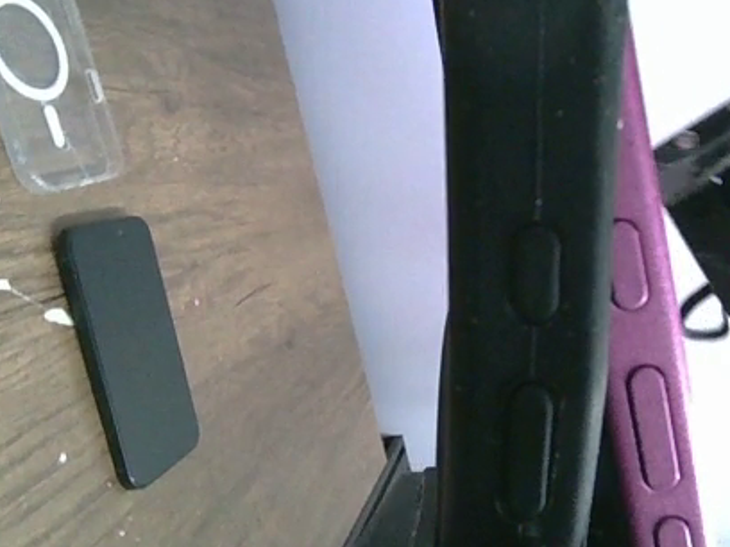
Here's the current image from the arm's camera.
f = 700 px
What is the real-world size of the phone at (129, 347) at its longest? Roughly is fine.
15 centimeters or so.
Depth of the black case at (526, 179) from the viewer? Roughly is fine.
5 centimeters, roughly.
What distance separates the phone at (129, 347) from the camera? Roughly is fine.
Maybe 39 centimeters.
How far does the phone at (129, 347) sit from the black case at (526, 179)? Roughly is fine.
Straight line: 40 centimeters.
